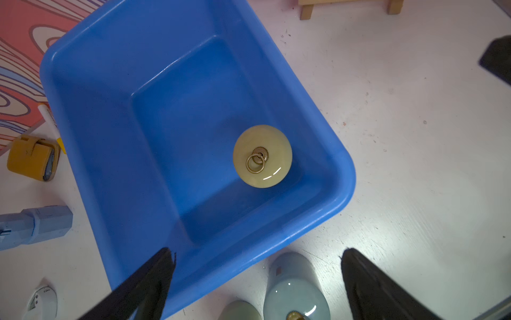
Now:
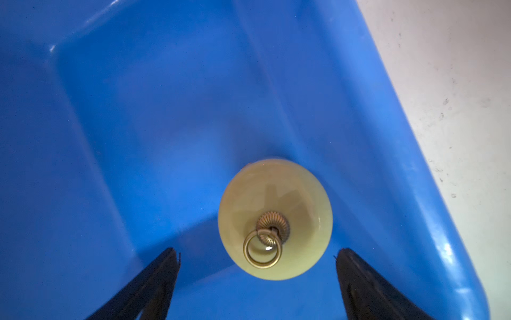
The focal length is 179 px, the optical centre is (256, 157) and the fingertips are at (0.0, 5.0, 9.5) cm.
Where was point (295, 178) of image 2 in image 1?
[269, 130]
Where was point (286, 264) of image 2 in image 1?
[269, 172]
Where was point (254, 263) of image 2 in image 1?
[251, 170]
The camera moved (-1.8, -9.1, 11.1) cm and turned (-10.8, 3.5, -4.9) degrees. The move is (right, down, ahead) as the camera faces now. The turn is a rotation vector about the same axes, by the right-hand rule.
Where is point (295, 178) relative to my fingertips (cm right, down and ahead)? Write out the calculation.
Match in image 1: (269, 130)
Lens distortion: small
Without the rotation = (269, 130) rotated by (10.8, -3.5, 4.9) degrees = (262, 95)
Shift in y = 95 - 178 = -83 px
Pixels from centre = 95 - 157 = -62 px
Depth = (focal length * move down - pixels from centre * move ahead) / shift = (179 * (-9.1) - (-62) * 11.1) / (-83) = (-1628.9 - (-688.2)) / (-83) = -940.7 / (-83) = 11.3 cm
Right of the camera = (x - centre x) * depth / focal length = (295 - 256) * 11.3 / 179 = 2.5 cm
Down from the camera = (y - centre y) * depth / focal length = (178 - 157) * 11.3 / 179 = 1.3 cm
Offset = (right, down, depth) - fingertips = (2.5, 1.3, 11.3) - (0.0, 5.0, 9.5) = (2.5, -3.7, 1.8) cm
If I closed now, would that point be between the fingertips? no
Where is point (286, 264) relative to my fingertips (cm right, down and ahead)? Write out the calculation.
Match in image 1: (269, 172)
Lens distortion: small
Without the rotation = (269, 172) rotated by (10.8, -3.5, 4.9) degrees = (258, 139)
Shift in y = 139 - 264 = -125 px
Pixels from centre = 139 - 157 = -18 px
Depth = (focal length * move down - pixels from centre * move ahead) / shift = (179 * (-9.1) - (-18) * 11.1) / (-125) = (-1628.9 - (-199.8)) / (-125) = -1429.1 / (-125) = 11.4 cm
Right of the camera ~ 1.9 cm
Down from the camera ~ 6.4 cm
Offset = (right, down, depth) - fingertips = (1.9, 6.4, 11.4) - (0.0, 5.0, 9.5) = (1.9, 1.4, 1.9) cm
If I closed now, would that point be between the fingertips? no
